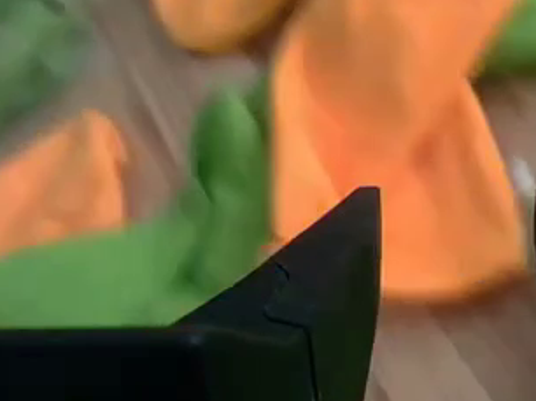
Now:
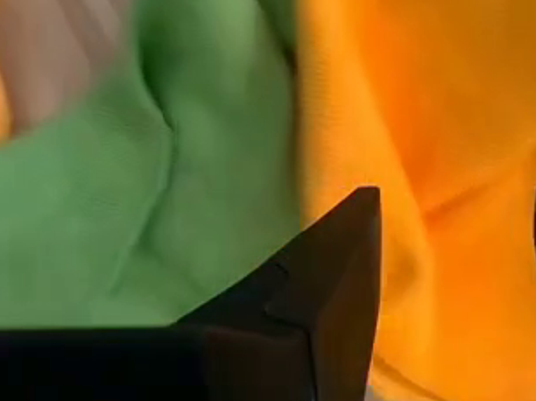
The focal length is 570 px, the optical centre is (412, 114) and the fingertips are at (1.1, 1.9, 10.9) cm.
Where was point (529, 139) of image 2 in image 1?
[400, 151]
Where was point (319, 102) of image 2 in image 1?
[284, 161]
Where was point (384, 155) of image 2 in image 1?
[325, 184]
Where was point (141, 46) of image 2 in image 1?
[197, 163]
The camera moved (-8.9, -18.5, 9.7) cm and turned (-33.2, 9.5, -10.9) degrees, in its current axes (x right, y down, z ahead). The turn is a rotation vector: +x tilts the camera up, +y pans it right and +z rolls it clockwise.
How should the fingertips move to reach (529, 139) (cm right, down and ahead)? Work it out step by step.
Same point in image 1: (400, 151)
Lens distortion: small
With the camera's turn undone = (400, 151) rotated by (33.2, -9.5, 10.9) degrees = (321, -224)
Disparity in y = -224 - 139 = -363 px
Pixels from centre = -224 - 114 = -338 px
Depth = (focal length * move down - pixels from centre * move ahead) / disparity = (570 * (-18.5) - (-338) * 9.7) / (-363) = (-10545 - (-3278.6)) / (-363) = -7266.4 / (-363) = 20.0 cm
Right of the camera = (x - centre x) * depth / focal length = (529 - 412) * 20.0 / 570 = 4.1 cm
Down from the camera = (y - centre y) * depth / focal length = (139 - 114) * 20.0 / 570 = 0.9 cm
From the fingertips = (right, down, depth) - fingertips = (4.1, 0.9, 20.0) - (1.1, 1.9, 10.9) = (3.0, -1.0, 9.1) cm
Between the fingers? no
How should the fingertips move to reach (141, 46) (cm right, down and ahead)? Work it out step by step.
Same point in image 1: (197, 163)
Lens distortion: small
With the camera's turn undone = (197, 163) rotated by (33.2, -9.5, 10.9) degrees = (61, -272)
Disparity in y = -272 - 46 = -318 px
Pixels from centre = -272 - 114 = -386 px
Depth = (focal length * move down - pixels from centre * move ahead) / disparity = (570 * (-18.5) - (-386) * 9.7) / (-318) = (-10545 - (-3744.2)) / (-318) = -6800.8 / (-318) = 21.4 cm
Right of the camera = (x - centre x) * depth / focal length = (141 - 412) * 21.4 / 570 = -10.2 cm
Down from the camera = (y - centre y) * depth / focal length = (46 - 114) * 21.4 / 570 = -2.6 cm
From the fingertips = (right, down, depth) - fingertips = (-10.2, -2.6, 21.4) - (1.1, 1.9, 10.9) = (-11.3, -4.5, 10.5) cm
Between the fingers? no
